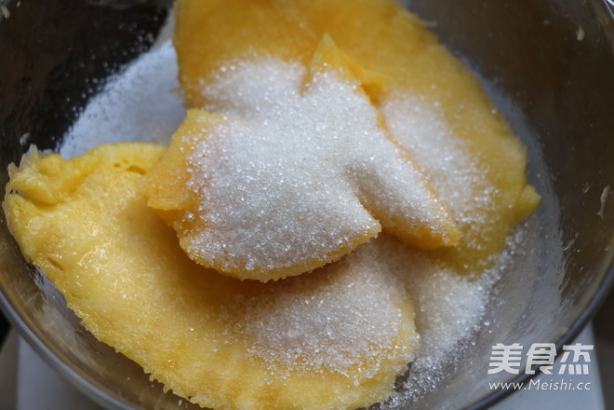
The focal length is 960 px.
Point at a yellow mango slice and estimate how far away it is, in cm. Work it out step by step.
Position in the image: (290, 173)
Edges: (148, 173), (427, 182)
Span in pixels = sqrt((427 - 148)^2 + (182 - 173)^2) = 279 px
Real span ≈ 7.5 cm
Distance = focal length * real span / span in pixels = 960 * 7.5 / 279 = 25.8 cm
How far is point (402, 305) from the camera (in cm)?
26.1
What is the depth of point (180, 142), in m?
0.26
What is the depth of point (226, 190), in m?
0.25
